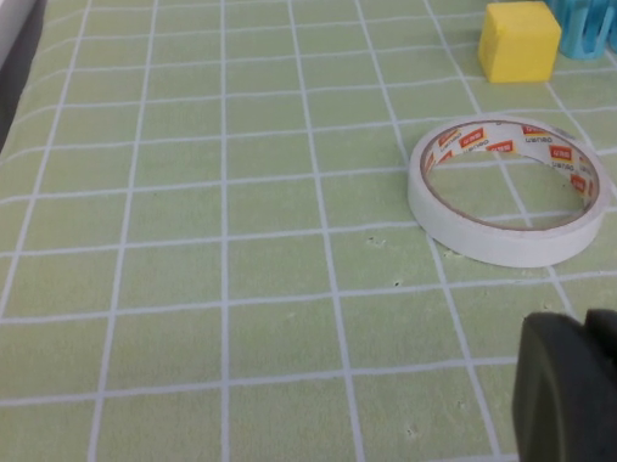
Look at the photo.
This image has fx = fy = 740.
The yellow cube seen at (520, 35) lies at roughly 44.3 cm from the camera.
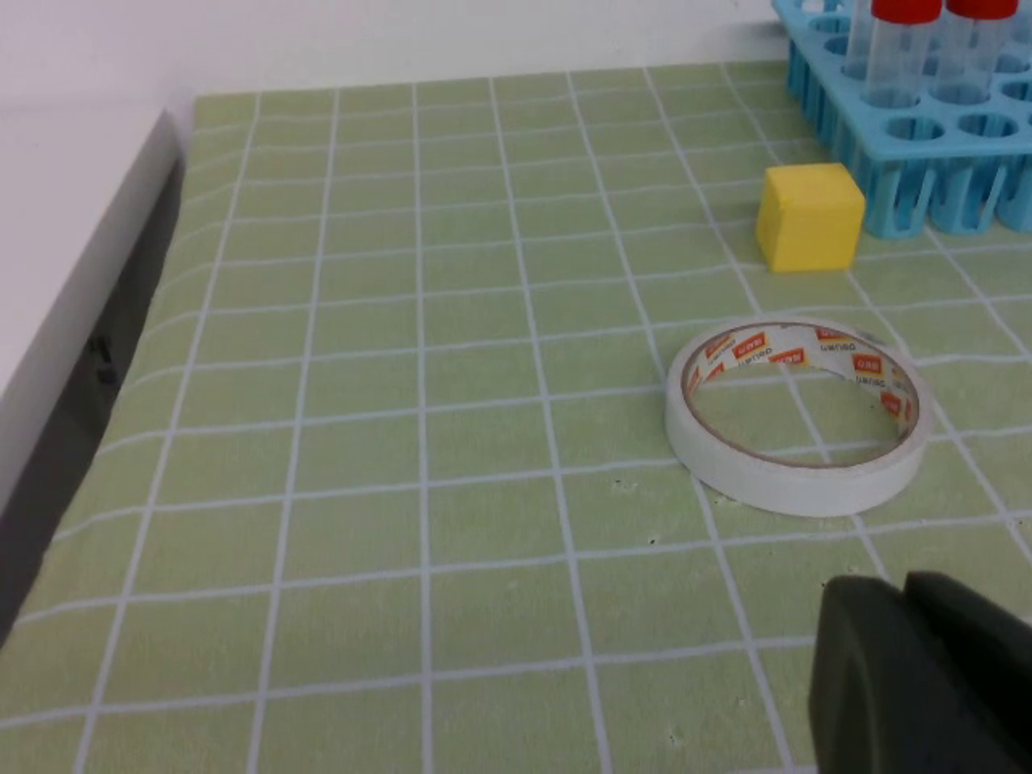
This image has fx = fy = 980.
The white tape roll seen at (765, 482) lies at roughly 34.1 cm from the camera.
